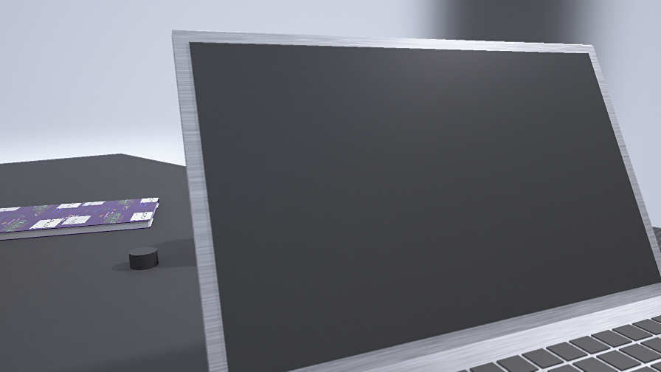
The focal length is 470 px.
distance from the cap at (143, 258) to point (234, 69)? approximately 0.262 metres
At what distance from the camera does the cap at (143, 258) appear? approximately 0.464 metres
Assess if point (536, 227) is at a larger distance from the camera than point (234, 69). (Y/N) Y
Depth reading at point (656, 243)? approximately 0.370 metres
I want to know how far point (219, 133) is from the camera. approximately 0.272 metres
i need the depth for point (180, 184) approximately 0.957 metres
